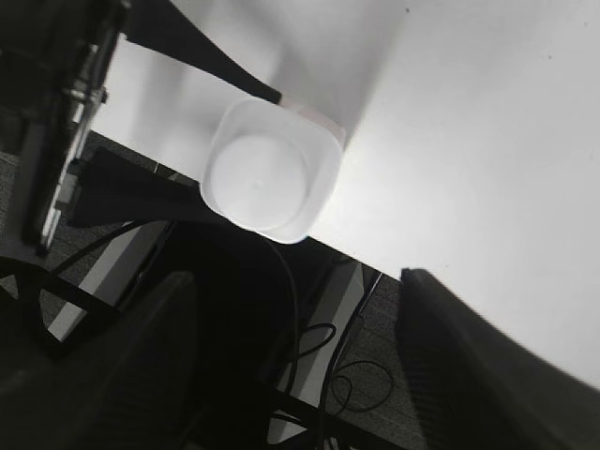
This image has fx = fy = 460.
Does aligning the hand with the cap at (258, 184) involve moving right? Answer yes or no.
No.
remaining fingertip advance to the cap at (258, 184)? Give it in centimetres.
~7.3 centimetres.
